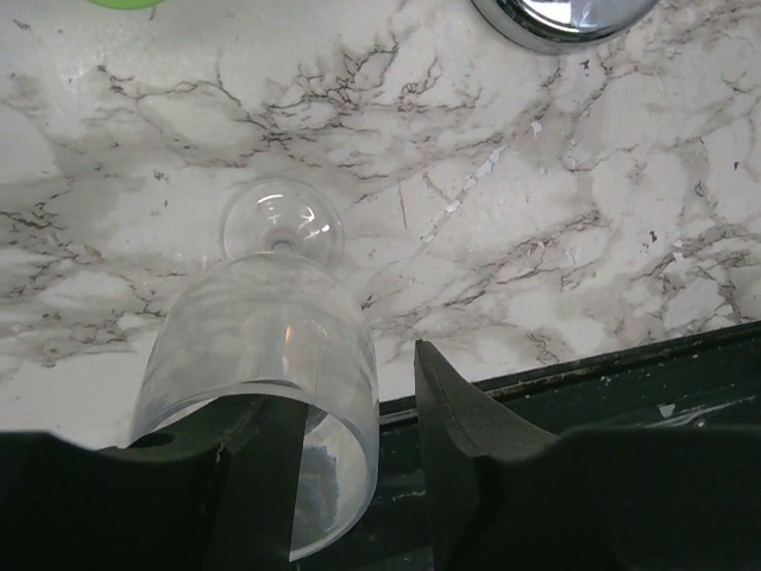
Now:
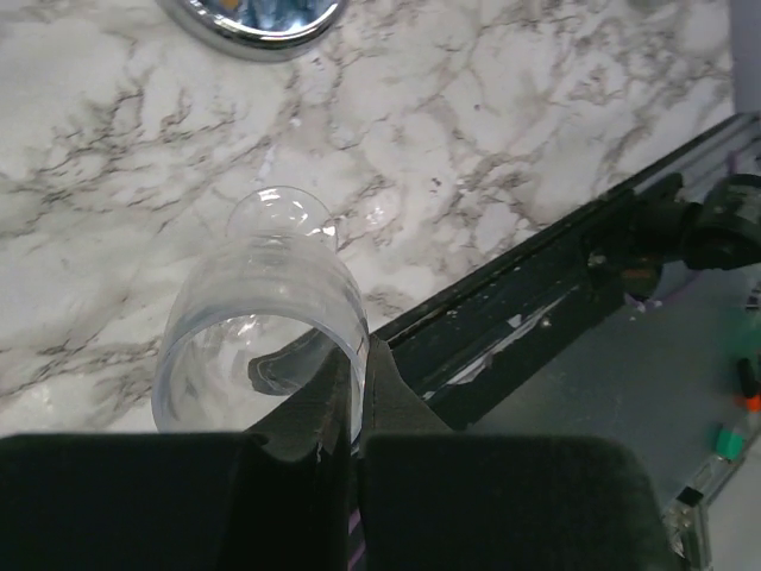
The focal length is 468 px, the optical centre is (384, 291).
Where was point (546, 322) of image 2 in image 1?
[701, 424]
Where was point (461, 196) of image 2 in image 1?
[672, 260]
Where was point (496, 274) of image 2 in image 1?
[666, 352]
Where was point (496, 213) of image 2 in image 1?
[701, 290]
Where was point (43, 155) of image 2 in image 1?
[280, 91]
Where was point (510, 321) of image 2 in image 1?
[662, 409]
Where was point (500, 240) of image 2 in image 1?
[691, 320]
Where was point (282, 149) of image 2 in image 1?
[510, 152]
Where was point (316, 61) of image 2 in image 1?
[585, 64]
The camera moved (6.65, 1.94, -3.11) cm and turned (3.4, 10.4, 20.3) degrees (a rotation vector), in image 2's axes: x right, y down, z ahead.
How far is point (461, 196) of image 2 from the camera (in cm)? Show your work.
In image 1: (672, 260)
Lens distortion: small
With the camera's turn undone = (672, 260) rotated by (-3.4, -10.4, -20.3) degrees = (545, 214)
Parallax in x = 545 − 461 = 84 px
Pixels from centre = 545 − 384 = 161 px
Depth = (focal length × move right − pixels from centre × move ahead) / parallax = (468 × 6.65 − 161 × (-3.11)) / 84 = (3112.2 − (-500.71)) / 84 = 3612.91 / 84 = 43.0 cm
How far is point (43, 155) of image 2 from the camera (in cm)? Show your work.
In image 1: (280, 91)
Lens distortion: small
With the camera's turn undone = (280, 91) rotated by (-3.4, -10.4, -20.3) degrees = (128, 175)
Parallax in x = 128 − 43 = 85 px
Pixels from centre = 128 − 384 = -256 px
Depth = (focal length × move right − pixels from centre × move ahead) / parallax = (468 × 6.65 − (-256) × (-3.11)) / 85 = (3112.2 − 796.16) / 85 = 2316.04 / 85 = 27.2 cm
